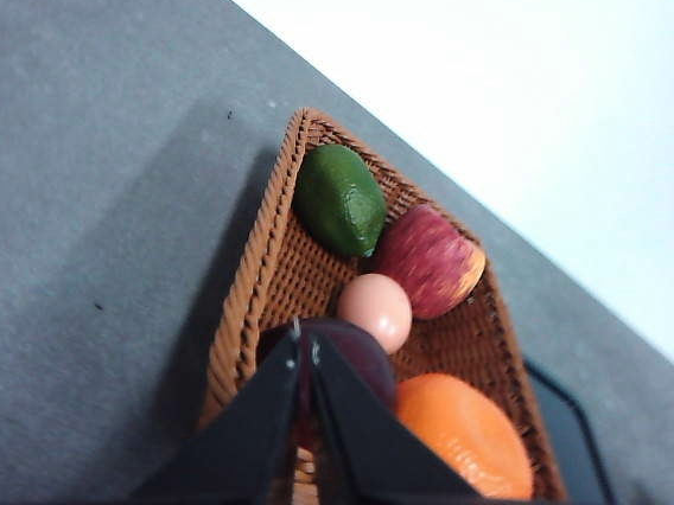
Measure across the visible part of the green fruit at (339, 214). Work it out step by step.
Physical size: about 7.7 cm
Opposite edges: (339, 145), (339, 254)
Size in pixels = 254 - 145 = 109 px
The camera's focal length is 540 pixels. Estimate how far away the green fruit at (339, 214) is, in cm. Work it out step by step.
Distance = focal length * physical size / size in pixels = 540 * 7.7 / 109 = 38.1 cm
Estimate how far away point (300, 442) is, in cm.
12.9
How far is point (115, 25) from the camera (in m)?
0.429
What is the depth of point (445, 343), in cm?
37.5
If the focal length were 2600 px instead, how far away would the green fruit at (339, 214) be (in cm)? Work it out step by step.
Distance = focal length * physical size / size in pixels = 2600 * 7.7 / 109 = 183.7 cm
